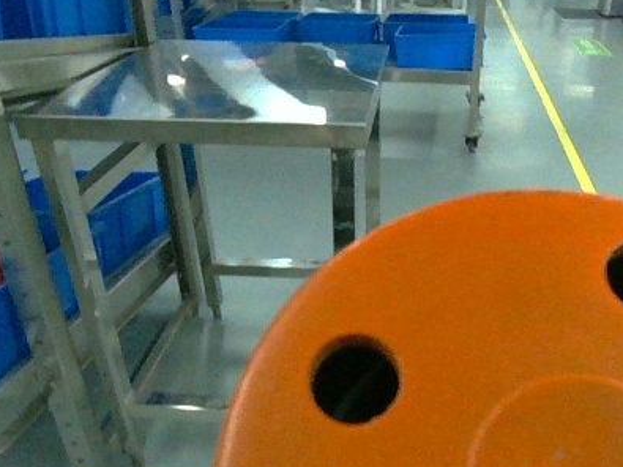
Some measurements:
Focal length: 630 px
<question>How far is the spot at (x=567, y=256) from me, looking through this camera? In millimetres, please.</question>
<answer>The spot at (x=567, y=256) sits about 80 millimetres away.</answer>
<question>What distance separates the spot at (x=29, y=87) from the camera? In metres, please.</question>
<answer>Maybe 1.087 metres.</answer>
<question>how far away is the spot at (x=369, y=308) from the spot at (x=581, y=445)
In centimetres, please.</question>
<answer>Around 2.9 centimetres.</answer>
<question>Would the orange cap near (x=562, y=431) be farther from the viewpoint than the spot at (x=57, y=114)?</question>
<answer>no</answer>
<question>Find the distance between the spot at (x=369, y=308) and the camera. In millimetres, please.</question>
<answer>Its depth is about 79 millimetres.</answer>
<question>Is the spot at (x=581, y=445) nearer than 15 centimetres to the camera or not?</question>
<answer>yes</answer>
